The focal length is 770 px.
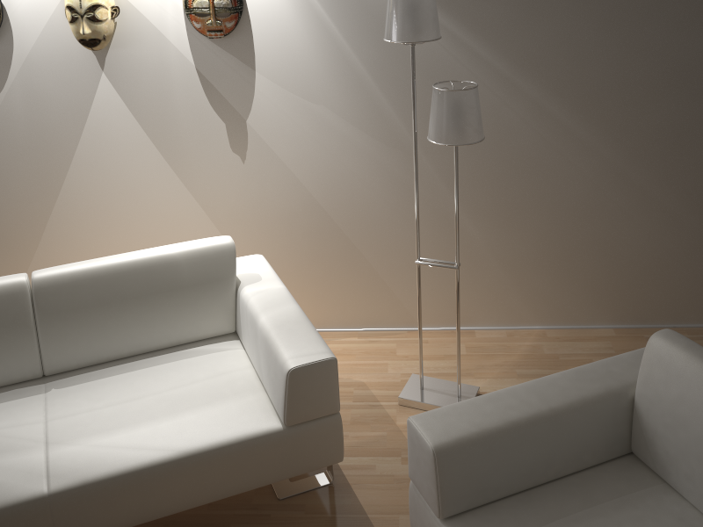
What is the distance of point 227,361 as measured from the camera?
284 centimetres

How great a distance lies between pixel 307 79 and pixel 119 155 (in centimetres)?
94

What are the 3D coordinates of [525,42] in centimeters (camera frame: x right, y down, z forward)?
(74, -92, 315)

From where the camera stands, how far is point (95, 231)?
3.64 metres

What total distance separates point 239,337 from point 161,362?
0.31m

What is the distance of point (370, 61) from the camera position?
3.22m

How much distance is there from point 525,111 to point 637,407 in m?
1.46

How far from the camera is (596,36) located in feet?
10.2

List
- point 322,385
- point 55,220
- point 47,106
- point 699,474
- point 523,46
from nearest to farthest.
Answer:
point 699,474 → point 322,385 → point 523,46 → point 47,106 → point 55,220

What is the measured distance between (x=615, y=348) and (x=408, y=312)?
933 millimetres

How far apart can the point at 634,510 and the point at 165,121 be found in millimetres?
2367

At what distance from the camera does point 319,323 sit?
12.4 ft

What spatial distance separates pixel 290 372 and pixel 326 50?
1454 mm

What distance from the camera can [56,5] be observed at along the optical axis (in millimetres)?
3191

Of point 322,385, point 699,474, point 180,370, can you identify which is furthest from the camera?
point 180,370

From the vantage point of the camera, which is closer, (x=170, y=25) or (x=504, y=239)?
(x=170, y=25)

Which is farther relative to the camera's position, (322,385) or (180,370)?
(180,370)

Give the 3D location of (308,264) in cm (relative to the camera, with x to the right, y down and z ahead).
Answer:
(-20, 0, 365)

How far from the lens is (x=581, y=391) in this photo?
2.26 m

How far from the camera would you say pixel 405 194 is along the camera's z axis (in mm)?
3472

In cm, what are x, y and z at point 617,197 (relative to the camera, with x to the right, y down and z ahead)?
(118, -29, 342)

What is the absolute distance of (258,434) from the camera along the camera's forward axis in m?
2.50

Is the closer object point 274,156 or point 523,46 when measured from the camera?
point 523,46
